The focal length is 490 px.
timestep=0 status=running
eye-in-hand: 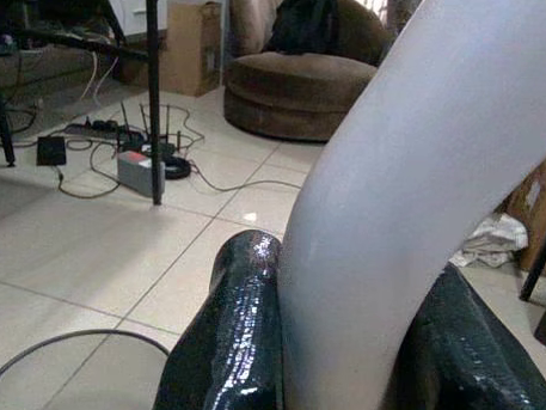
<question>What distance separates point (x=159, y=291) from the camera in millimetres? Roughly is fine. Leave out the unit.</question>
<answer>1087</answer>
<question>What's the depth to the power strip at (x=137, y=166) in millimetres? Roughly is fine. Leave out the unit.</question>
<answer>1470</answer>
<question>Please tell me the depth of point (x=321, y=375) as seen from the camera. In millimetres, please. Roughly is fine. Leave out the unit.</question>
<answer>67</answer>
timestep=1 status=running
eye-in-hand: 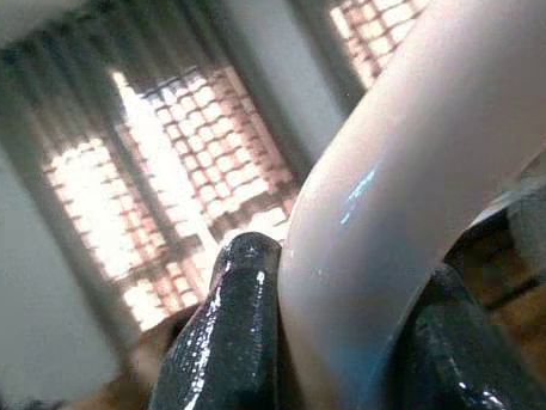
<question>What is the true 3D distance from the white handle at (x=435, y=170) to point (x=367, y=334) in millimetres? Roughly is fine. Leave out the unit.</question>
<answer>24</answer>
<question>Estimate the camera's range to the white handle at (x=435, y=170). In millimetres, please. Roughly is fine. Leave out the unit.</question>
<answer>62</answer>
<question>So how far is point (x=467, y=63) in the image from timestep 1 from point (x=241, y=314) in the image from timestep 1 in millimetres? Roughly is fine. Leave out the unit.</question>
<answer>43</answer>
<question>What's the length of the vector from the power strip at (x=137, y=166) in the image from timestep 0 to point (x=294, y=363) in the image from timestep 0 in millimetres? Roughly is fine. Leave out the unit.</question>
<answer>1464</answer>
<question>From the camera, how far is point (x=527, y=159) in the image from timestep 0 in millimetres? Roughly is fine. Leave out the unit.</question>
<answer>63</answer>
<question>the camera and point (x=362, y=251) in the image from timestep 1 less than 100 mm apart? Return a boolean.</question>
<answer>True</answer>
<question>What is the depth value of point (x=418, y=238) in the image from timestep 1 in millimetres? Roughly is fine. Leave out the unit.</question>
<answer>61</answer>
